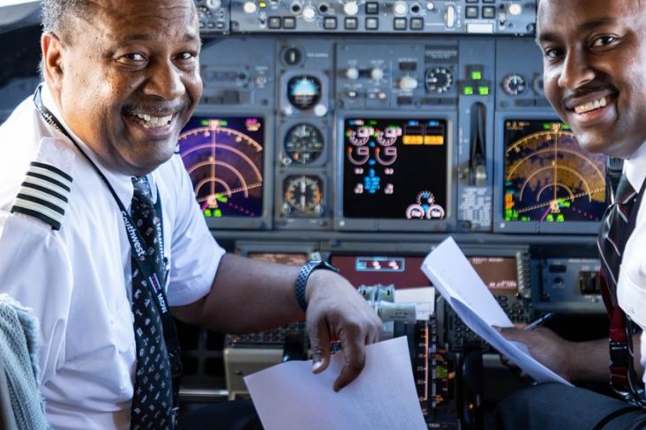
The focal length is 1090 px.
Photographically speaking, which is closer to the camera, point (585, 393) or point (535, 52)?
point (585, 393)

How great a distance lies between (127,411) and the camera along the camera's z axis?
215 centimetres

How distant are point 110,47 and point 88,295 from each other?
546 mm

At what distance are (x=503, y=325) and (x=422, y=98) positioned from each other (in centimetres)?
108

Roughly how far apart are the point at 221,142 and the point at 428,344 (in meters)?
1.14

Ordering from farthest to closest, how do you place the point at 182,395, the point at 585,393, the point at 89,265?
the point at 182,395 → the point at 585,393 → the point at 89,265

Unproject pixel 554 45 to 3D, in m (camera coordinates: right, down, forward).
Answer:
(0.50, -0.37, 2.34)

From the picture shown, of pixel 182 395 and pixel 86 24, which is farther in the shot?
pixel 182 395

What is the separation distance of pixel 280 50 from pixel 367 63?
0.29 metres

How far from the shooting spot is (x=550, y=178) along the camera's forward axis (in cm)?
348

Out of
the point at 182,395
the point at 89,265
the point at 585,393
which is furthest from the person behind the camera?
the point at 182,395

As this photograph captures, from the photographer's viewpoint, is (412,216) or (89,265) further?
(412,216)

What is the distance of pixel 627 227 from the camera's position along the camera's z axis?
2.23 m

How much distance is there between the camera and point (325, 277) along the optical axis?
2.51 meters

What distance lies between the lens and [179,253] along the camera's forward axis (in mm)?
2662

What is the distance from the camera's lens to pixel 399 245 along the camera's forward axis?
3.47 metres

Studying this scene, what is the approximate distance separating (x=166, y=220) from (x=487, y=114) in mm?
1373

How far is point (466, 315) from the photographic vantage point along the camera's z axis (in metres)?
2.51

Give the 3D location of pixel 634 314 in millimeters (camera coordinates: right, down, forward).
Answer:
(592, 188, 2083)

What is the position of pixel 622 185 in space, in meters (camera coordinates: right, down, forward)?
(0.68, -0.07, 2.47)

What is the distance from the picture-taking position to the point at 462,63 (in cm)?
355

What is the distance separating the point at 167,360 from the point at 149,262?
206 millimetres

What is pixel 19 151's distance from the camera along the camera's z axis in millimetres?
2091
